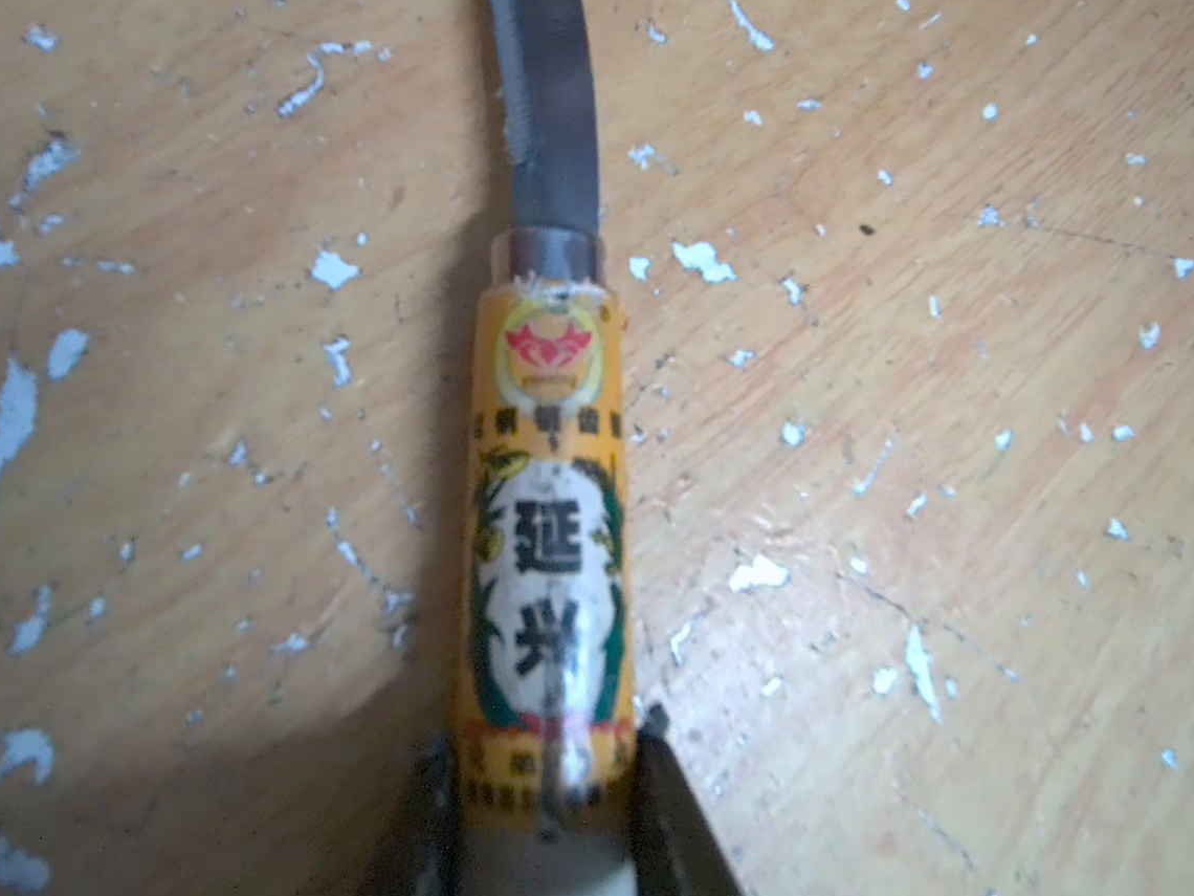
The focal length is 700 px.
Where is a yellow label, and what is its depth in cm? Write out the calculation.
Location: (546, 678)
Endpoints: (468, 557), (625, 557)
Span in the image = 625 - 468 = 157 px
True span ~ 1.8 cm
Depth = focal length * true span / span in the image = 700 * 1.8 / 157 = 8.0 cm
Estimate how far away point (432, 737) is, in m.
0.10
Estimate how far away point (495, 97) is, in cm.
11.7
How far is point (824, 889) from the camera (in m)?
0.11
